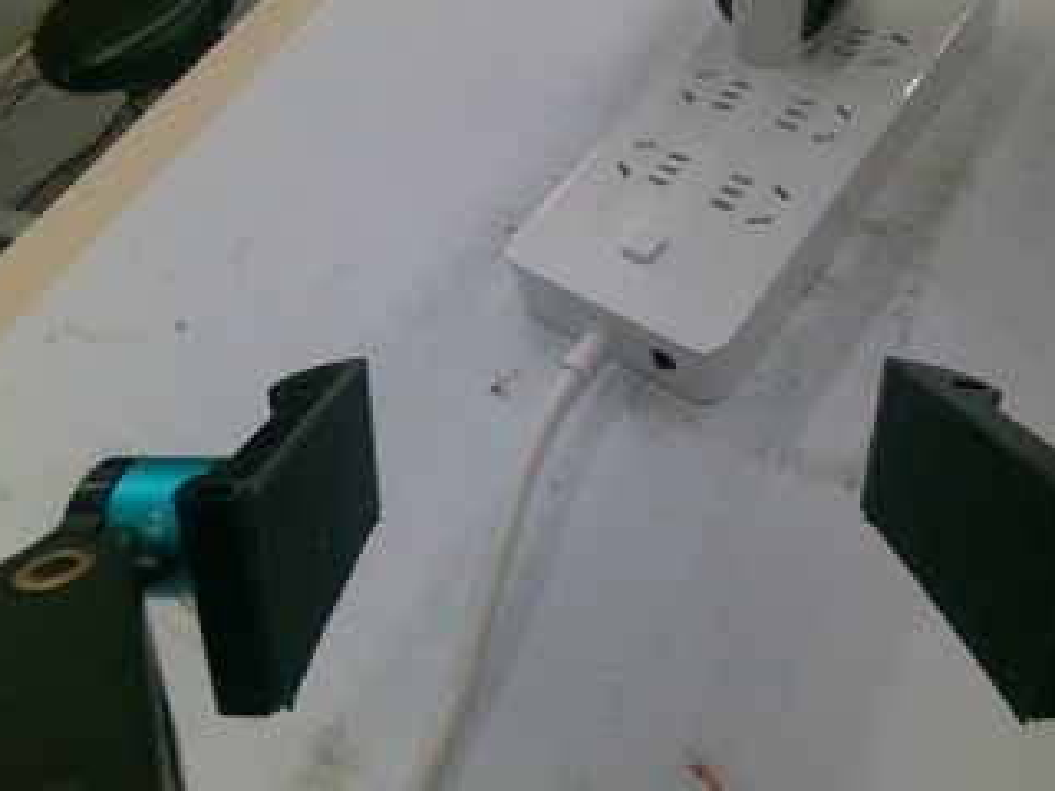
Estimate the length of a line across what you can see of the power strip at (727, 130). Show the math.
True span ~ 9.1 cm
Opposite edges: (659, 79), (852, 223)
Span in pixels = sqrt((852 - 659)**2 + (223 - 79)**2) = 241 px
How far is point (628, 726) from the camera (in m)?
0.19
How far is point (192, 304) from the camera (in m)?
0.31
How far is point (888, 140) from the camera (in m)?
0.24
